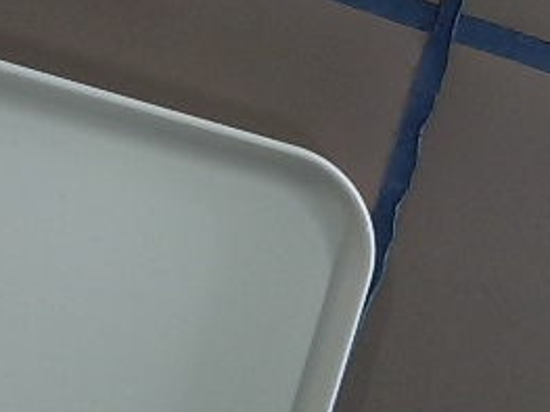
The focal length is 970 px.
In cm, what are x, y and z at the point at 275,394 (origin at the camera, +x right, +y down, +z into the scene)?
(0.0, 6.1, 32.2)

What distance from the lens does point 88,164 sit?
310 mm

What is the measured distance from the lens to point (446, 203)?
0.322 meters

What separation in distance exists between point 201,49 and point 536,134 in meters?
0.115

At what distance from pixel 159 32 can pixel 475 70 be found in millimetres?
104

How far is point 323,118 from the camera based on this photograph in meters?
0.316

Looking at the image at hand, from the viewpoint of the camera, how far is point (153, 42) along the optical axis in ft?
1.016

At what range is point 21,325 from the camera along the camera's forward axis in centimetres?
31.4

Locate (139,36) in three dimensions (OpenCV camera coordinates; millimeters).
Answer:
(-42, -53, 309)

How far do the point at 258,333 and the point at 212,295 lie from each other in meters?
0.019

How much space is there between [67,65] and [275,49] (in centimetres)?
6.4

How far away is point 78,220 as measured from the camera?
312mm

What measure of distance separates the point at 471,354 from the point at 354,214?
0.065 metres

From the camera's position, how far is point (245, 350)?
1.049 feet

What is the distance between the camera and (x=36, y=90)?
30.3 centimetres

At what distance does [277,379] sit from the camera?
1.054 ft

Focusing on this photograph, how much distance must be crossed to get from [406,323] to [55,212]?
0.387ft

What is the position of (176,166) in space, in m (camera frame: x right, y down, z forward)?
(-0.031, -0.013, 0.312)
